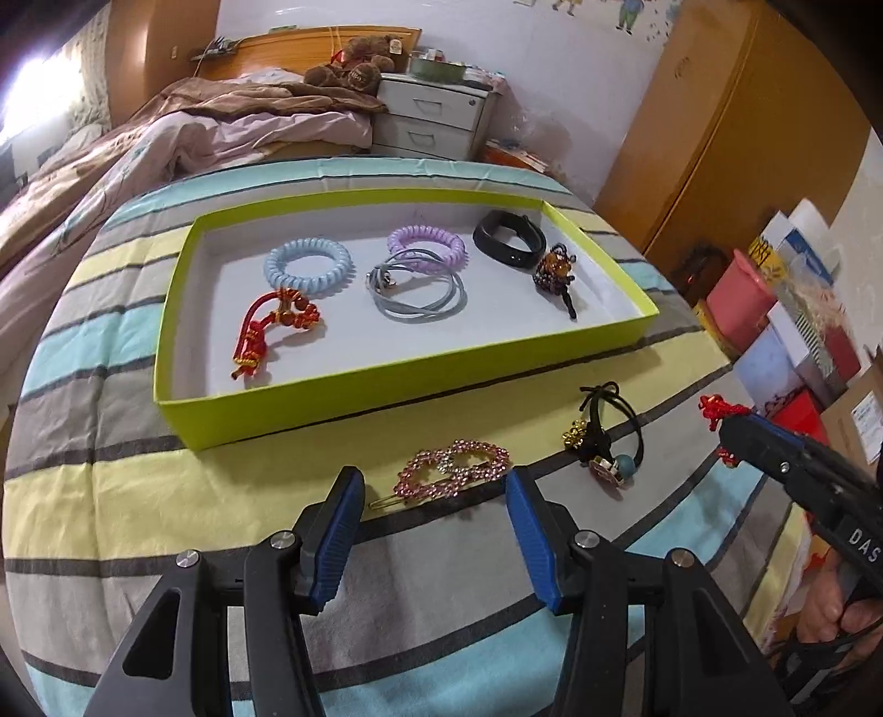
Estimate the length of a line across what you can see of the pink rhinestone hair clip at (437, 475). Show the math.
True size ≈ 2.0 cm
Edge pixels: (430, 451), (444, 497)
Size in the image = √((444 - 430)² + (497 - 451)²) = 48 px
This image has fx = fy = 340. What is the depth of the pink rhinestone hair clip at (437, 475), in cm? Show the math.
Distance from the camera = focal length × true size / size in the image = 340 × 2.0 / 48 = 14.2 cm
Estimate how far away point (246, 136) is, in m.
0.575
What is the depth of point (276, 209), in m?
0.183
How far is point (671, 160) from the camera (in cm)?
65.3
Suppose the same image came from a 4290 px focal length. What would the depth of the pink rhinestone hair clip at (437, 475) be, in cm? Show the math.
Distance from the camera = focal length × true size / size in the image = 4290 × 2.0 / 48 = 178.8 cm
